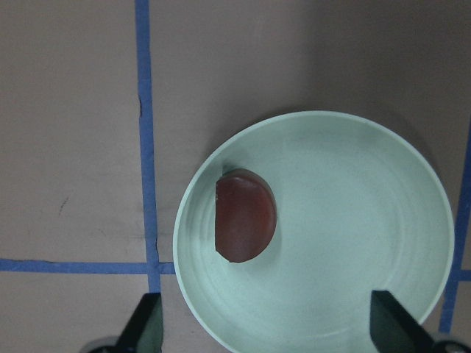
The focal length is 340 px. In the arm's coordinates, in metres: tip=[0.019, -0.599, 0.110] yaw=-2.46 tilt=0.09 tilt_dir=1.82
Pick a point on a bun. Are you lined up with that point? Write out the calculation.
Bun: at (244, 215)
Where the gripper would land: (260, 243)
Error right in the image ≈ -0.011 m
Error up in the image ≈ 0.020 m
Image right, in the arm's axes = (cos(yaw), sin(yaw)) = (cos(-2.46), sin(-2.46)) = (-0.777, -0.630)
Image up, in the arm's axes = (-sin(yaw), cos(yaw)) = (0.630, -0.777)
Move = error right · image right + error up · image up = -0.011 · (-0.777, -0.630) + 0.020 · (0.630, -0.777) = (0.021, -0.009) m
New position = tip + move = (0.019, -0.599) + (0.021, -0.009) = (0.040, -0.608) m
Distance to move = √(0.021² + (-0.009)²) = 0.023 m
Lined up (within 0.02 m)? 0.023 ≥ 0.02, so no
